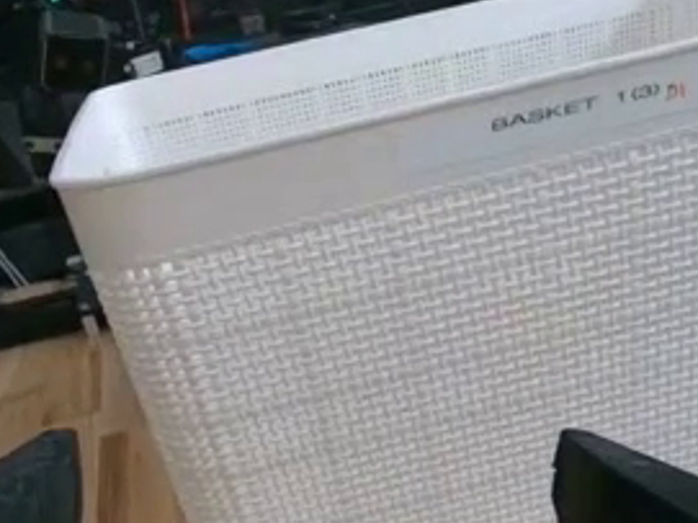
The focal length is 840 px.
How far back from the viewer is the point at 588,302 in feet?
0.823

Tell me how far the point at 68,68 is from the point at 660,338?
0.449 m

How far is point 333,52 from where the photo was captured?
49.6 centimetres

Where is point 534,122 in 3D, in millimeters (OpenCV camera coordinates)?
(47, -36, 226)

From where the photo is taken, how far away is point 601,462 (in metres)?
0.096

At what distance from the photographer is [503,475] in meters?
0.265

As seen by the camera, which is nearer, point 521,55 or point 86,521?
point 86,521

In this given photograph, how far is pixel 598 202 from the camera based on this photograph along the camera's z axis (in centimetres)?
24.0

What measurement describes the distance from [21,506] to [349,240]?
0.153 m

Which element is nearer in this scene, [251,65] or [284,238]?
[284,238]

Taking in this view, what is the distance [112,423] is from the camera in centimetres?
55.5

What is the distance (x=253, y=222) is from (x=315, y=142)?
0.084 feet

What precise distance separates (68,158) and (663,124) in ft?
0.571

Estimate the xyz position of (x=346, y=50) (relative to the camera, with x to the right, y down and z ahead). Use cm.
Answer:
(-0.3, -12.2, 49.8)

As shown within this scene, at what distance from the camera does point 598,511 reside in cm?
9.6

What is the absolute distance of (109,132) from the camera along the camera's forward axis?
0.438 metres

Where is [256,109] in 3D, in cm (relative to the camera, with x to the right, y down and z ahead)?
(-5.5, -8.8, 49.1)

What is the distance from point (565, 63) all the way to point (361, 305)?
35.1cm

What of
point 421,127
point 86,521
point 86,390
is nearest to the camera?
point 421,127

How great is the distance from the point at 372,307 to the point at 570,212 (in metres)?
0.060

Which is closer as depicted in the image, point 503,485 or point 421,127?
point 421,127

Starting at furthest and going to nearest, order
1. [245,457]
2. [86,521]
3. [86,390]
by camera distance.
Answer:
[86,390] → [86,521] → [245,457]

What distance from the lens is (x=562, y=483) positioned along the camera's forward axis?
0.357 feet
